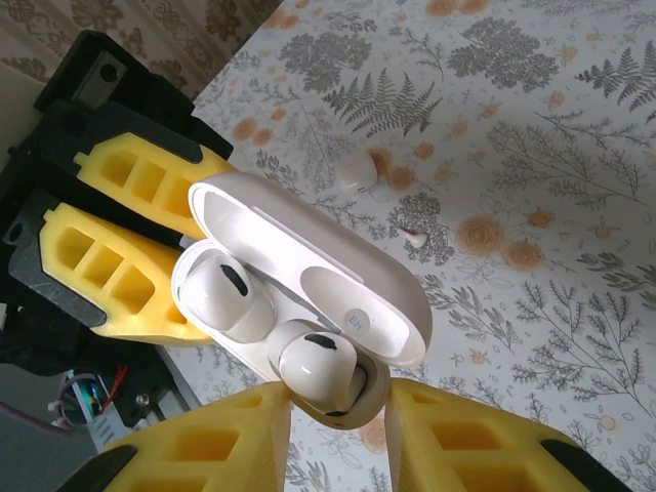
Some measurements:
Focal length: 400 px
Check the length of the white earbud seen at [315, 363]. Answer in meters. Digits only.
=> 0.023
Judging by the image, how wide do you think the white earbud seen at [315, 363] is (meters)? Digits only.
=> 0.015
How far is it from the charging case seen at [372, 301] over to the white earbud seen at [315, 363] (meters)? Digits only.
=> 0.017
